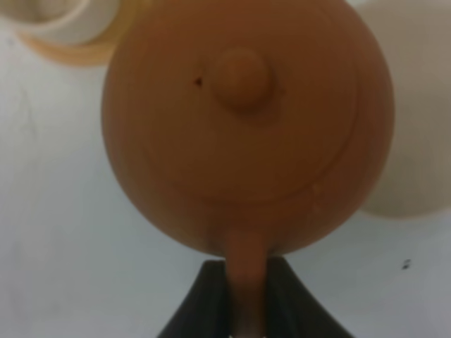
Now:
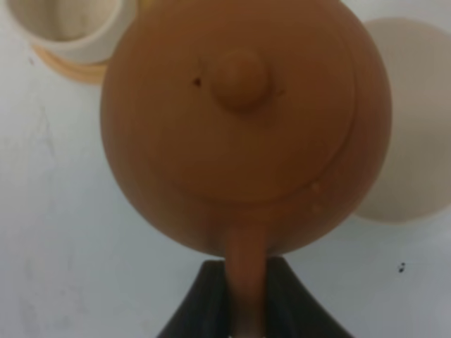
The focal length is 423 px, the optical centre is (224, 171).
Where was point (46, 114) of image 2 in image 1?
[28, 99]
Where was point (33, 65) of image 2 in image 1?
[13, 46]
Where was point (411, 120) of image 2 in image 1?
[423, 107]
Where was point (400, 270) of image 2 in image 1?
[404, 267]
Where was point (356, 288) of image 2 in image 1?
[356, 285]
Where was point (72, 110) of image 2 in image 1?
[55, 95]
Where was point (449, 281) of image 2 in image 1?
out of view
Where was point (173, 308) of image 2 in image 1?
[163, 301]
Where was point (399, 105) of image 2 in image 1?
[410, 91]
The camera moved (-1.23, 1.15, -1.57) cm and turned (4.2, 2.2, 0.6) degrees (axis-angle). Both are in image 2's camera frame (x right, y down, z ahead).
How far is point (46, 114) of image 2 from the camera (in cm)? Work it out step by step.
In image 1: (28, 99)
Lens distortion: small
With the camera's turn undone = (28, 99) rotated by (-4.2, -2.2, -0.6) degrees = (9, 132)
Disparity in x = 9 - 46 = -37 px
Pixels from centre = 9 - 224 = -215 px
Depth = (focal length * move right - pixels from centre * move ahead) / disparity = (423 * (-1.23) - (-215) * (-1.57)) / (-37) = (-520.29 - 337.55) / (-37) = -857.84 / (-37) = 23.2 cm
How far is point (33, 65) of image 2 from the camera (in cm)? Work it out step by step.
In image 1: (13, 46)
Lens distortion: small
With the camera's turn undone = (13, 46) rotated by (-4.2, -2.2, -0.6) degrees = (-5, 79)
Disparity in x = -5 - 33 = -38 px
Pixels from centre = -5 - 224 = -229 px
Depth = (focal length * move right - pixels from centre * move ahead) / disparity = (423 * (-1.23) - (-229) * (-1.57)) / (-38) = (-520.29 - 359.53) / (-38) = -879.82 / (-38) = 23.2 cm
